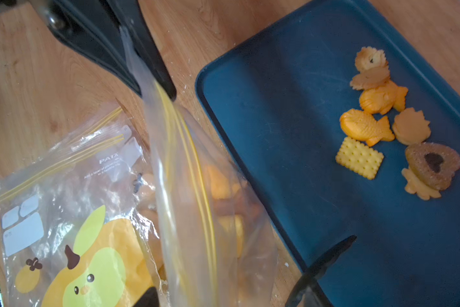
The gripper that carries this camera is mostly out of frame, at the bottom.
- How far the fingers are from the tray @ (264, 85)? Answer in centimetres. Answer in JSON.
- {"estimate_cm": 26.0}
